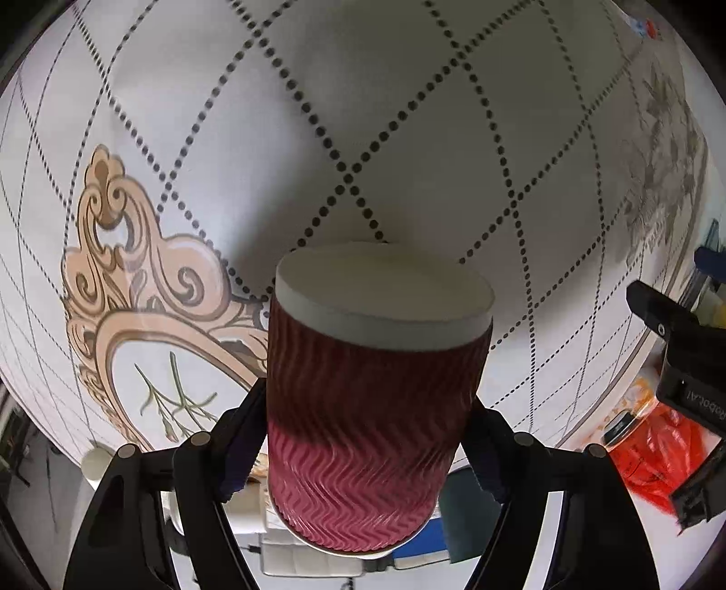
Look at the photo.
- Checking: how far is the surface at (308,509) from my camera right now?
- 3.2 inches
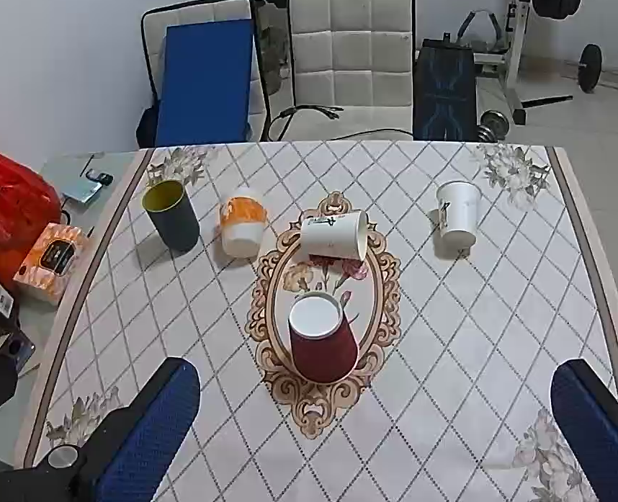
- Checking: how far is the surface at (392,190) from my camera right now?
- 30.1 inches
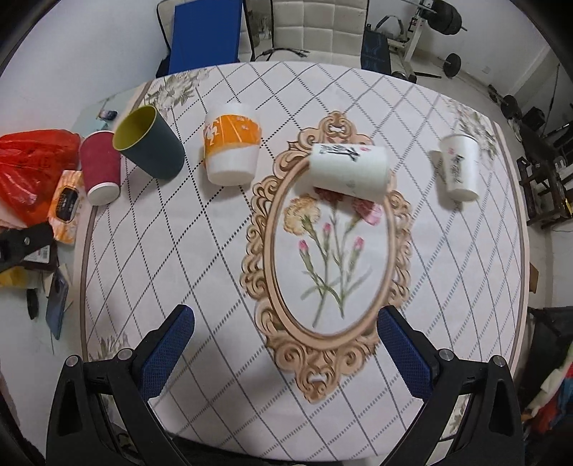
- Checking: how far is the surface at (133,265) from my camera right now?
- 10.9 inches
